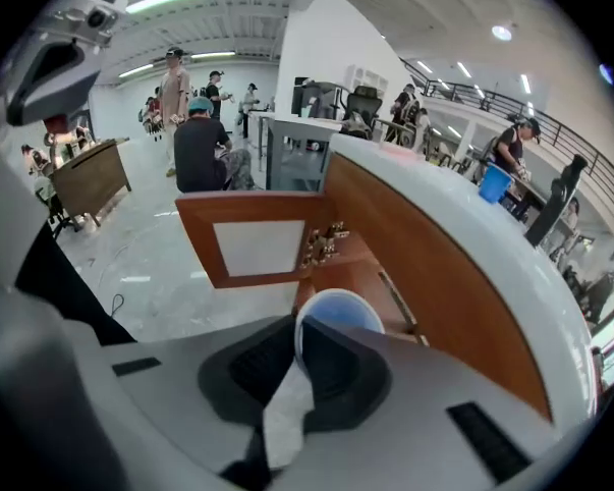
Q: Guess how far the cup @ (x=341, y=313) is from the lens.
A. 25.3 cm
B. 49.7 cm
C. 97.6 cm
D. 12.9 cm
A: D
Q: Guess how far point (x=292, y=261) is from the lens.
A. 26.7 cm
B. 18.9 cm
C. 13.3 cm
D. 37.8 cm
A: D
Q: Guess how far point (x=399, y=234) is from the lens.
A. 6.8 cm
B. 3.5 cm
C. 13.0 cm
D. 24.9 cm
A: C
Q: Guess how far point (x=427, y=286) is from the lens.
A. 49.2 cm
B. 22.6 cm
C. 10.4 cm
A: C
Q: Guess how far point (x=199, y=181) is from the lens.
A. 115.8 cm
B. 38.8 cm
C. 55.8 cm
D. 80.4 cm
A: D
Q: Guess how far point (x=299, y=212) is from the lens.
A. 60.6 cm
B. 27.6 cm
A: B
